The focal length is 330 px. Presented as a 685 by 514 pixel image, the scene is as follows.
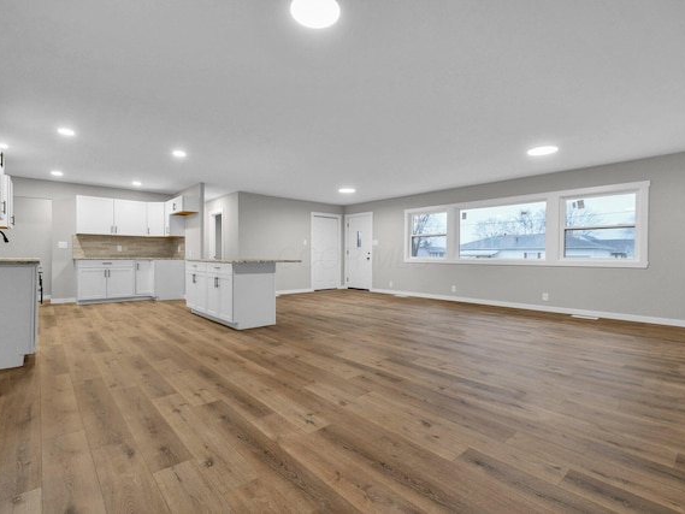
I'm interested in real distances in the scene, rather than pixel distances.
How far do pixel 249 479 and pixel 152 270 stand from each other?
669 cm

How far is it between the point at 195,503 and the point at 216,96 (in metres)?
3.10

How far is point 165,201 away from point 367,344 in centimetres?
648

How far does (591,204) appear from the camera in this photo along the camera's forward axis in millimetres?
5252

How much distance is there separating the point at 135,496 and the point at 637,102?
15.0ft

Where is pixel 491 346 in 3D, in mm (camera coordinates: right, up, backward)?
(1567, -931, -3451)

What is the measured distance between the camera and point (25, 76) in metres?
2.81

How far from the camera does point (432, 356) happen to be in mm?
3099

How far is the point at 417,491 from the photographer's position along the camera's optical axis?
1.32 m

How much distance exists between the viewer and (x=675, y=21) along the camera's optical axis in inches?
78.0

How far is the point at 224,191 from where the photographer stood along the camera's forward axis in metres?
7.80

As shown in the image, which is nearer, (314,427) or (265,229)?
(314,427)

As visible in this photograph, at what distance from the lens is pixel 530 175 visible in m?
5.82

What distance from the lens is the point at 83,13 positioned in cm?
207

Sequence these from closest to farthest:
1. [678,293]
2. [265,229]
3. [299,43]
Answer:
[299,43] < [678,293] < [265,229]

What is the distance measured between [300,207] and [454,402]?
23.5ft

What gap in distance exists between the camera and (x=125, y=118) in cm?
364

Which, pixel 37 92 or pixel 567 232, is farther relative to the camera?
pixel 567 232

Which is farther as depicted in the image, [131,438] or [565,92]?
[565,92]

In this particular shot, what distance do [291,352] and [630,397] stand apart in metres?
2.66

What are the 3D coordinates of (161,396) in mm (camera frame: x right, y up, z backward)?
(-1196, -928, -2265)

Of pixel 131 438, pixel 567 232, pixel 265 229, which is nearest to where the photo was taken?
pixel 131 438

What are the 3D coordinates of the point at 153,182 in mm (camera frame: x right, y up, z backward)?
(-3758, 1490, -6800)
